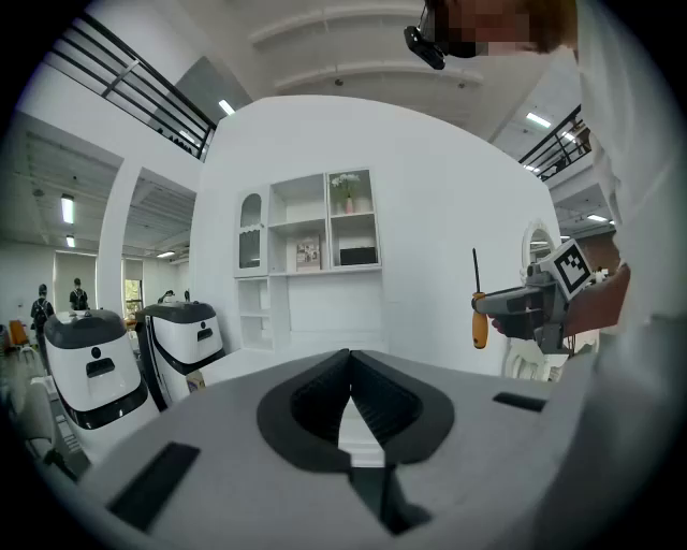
**Question:** Need depth of the spot at (329, 189) from the camera.
a. 1743 millimetres
b. 919 millimetres
**Answer:** b.

**Question:** Report the depth value at the spot at (400, 241).
a. 1057 millimetres
b. 495 millimetres
**Answer:** a.

**Question:** In this picture, how far from the camera is the spot at (477, 231)?
a. 638 millimetres
b. 965 millimetres
c. 1458 millimetres
d. 422 millimetres
**Answer:** b.

**Question:** i need the depth for the spot at (287, 331)
a. 1088 millimetres
b. 518 millimetres
**Answer:** a.

**Question:** How far is the spot at (395, 258) from where the picture was taken?
a. 1831 millimetres
b. 1056 millimetres
c. 352 millimetres
d. 610 millimetres
**Answer:** b.

**Question:** what depth is the spot at (430, 319) at
a. 171 millimetres
b. 995 millimetres
c. 553 millimetres
d. 308 millimetres
**Answer:** b.

**Question:** What's the range from the camera to the spot at (427, 160)?
a. 2005 millimetres
b. 1038 millimetres
**Answer:** b.

**Question:** Could you work out the distance between the spot at (329, 189) and the spot at (430, 319)?
a. 1072 millimetres
b. 1672 millimetres
**Answer:** a.

